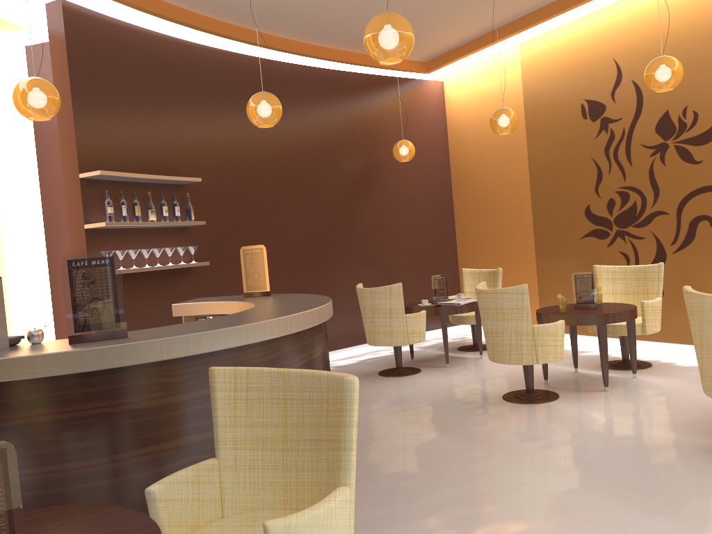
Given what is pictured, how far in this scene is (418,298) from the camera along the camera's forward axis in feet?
29.4

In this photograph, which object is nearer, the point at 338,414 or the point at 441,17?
the point at 338,414

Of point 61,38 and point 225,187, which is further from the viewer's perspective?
point 225,187

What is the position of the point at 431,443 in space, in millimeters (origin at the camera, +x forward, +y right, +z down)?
(4355, 533, 1250)

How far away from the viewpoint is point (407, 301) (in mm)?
8847

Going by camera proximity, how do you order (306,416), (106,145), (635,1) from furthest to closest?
(635,1) → (106,145) → (306,416)

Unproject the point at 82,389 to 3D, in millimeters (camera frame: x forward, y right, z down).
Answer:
(2692, -1195, 536)

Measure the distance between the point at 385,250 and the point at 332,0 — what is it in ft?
11.3

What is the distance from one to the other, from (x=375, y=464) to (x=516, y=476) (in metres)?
0.92

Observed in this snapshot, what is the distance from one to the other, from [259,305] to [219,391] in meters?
1.74

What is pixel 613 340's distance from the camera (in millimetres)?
7366

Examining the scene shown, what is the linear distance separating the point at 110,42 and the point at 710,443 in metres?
5.91

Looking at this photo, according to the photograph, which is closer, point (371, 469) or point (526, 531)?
point (526, 531)

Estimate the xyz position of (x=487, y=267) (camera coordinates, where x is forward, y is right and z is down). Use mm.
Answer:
(8887, 1889, 5)

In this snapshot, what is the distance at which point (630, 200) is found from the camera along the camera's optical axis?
6894mm

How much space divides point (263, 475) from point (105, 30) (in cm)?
495

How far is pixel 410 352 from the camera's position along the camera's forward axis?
24.1ft

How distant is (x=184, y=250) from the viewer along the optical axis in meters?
6.26

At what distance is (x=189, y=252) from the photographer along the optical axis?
256 inches

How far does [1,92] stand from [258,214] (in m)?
2.85

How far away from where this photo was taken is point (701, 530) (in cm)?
283

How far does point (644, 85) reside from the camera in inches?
261

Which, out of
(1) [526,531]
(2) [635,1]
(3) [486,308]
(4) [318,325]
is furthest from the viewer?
(2) [635,1]
